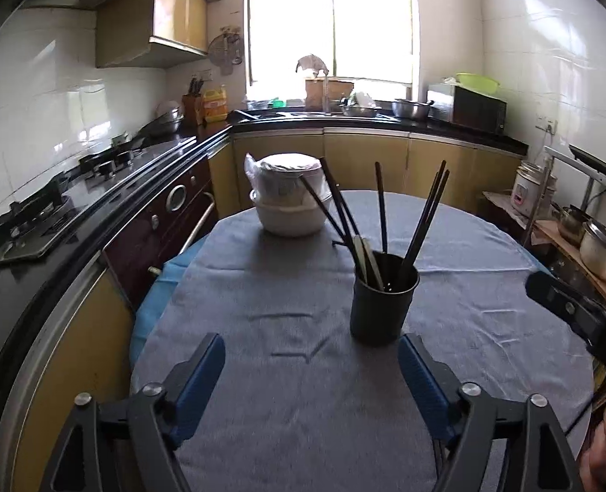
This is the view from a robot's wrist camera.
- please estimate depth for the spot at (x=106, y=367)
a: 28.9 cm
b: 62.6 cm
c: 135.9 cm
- a
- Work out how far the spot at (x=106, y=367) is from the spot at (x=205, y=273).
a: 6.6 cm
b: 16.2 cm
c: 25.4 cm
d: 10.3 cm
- c
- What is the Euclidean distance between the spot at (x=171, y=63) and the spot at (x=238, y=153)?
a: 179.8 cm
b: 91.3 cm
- b
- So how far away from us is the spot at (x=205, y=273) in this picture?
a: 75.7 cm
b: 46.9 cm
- b
